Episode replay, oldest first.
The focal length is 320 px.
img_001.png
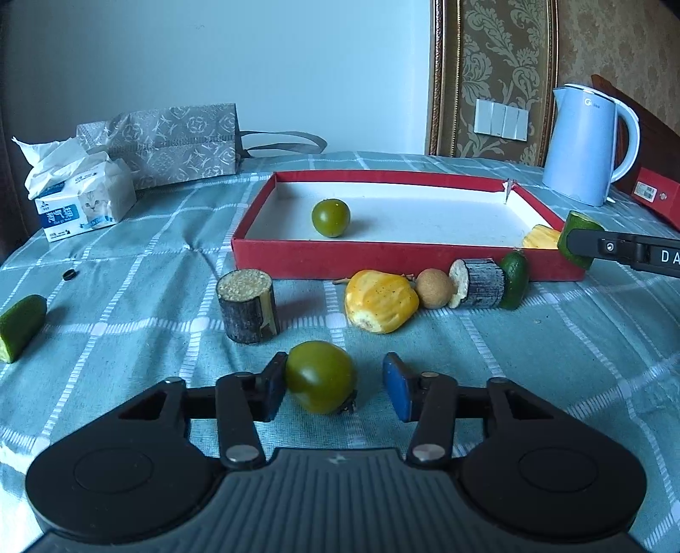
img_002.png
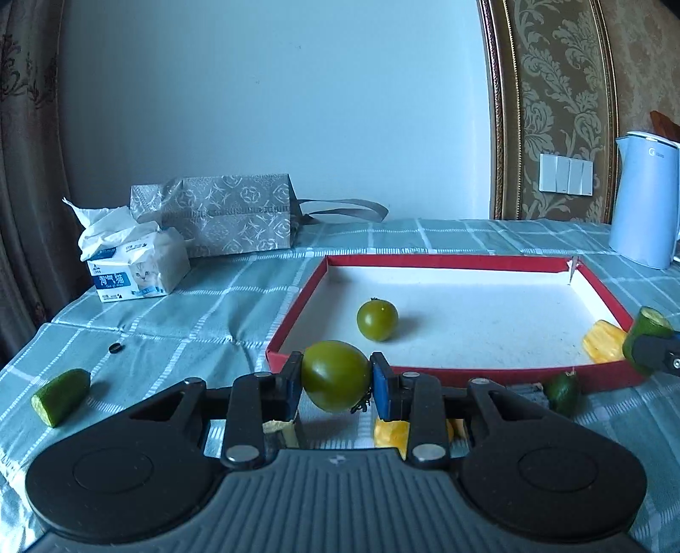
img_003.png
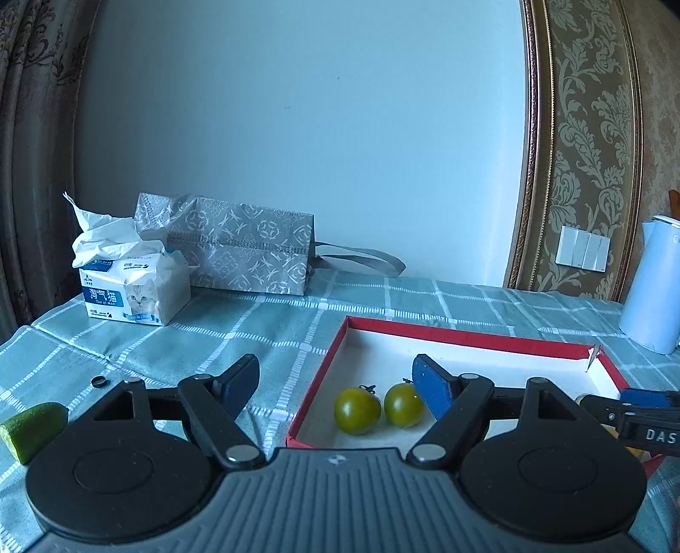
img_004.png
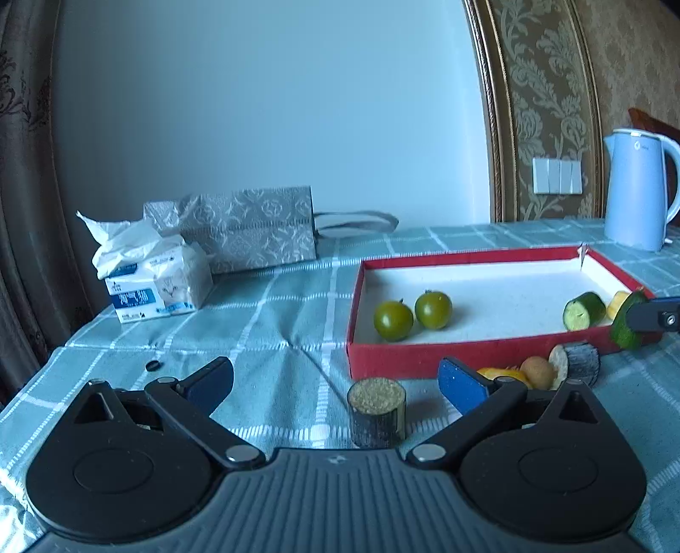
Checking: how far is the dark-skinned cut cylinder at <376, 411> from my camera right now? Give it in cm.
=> Around 16.0 centimeters
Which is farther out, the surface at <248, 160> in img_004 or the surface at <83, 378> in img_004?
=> The surface at <248, 160> in img_004
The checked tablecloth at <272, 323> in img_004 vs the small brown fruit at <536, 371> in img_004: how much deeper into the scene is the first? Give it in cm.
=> Around 14.6 centimeters
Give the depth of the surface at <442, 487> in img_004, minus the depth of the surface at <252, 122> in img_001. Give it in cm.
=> -62.5 centimeters
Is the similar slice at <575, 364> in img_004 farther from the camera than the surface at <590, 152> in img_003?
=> No
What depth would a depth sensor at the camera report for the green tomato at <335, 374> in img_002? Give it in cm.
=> Around 12.5 centimeters
